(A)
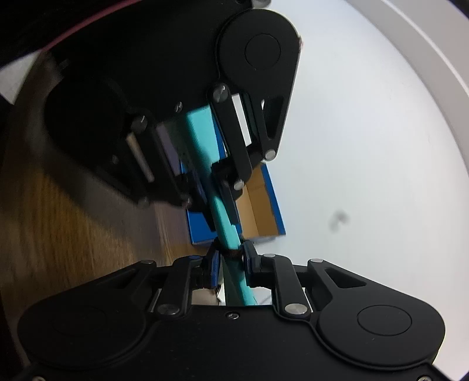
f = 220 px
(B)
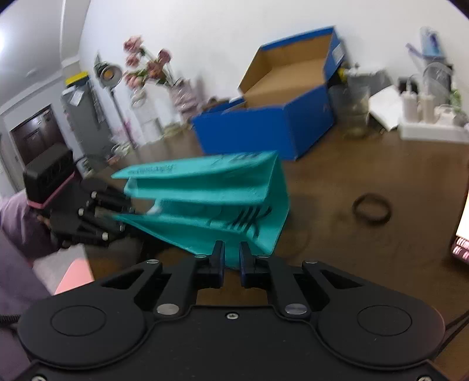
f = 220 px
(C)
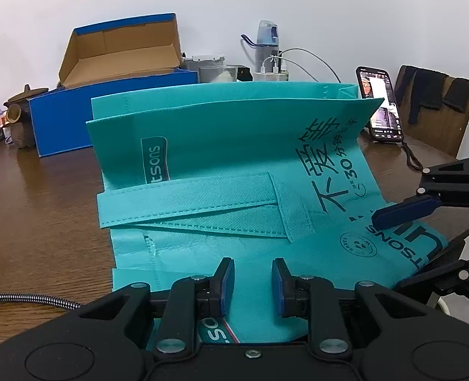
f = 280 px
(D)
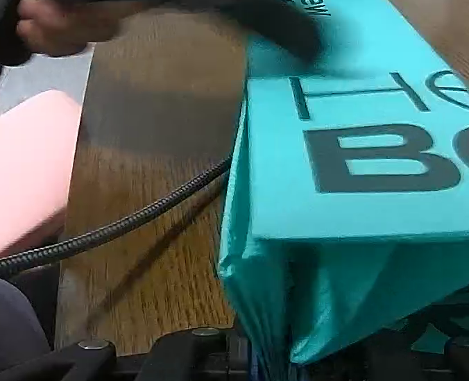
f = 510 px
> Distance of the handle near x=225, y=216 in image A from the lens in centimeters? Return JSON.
{"result_cm": 12.9}
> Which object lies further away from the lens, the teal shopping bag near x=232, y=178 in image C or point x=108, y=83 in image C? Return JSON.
{"result": "point x=108, y=83 in image C"}
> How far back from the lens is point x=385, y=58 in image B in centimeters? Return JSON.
{"result_cm": 42.0}
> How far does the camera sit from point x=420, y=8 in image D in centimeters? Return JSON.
{"result_cm": 44.4}
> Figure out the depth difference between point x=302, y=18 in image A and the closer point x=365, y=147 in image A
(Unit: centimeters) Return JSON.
{"result_cm": 38.8}
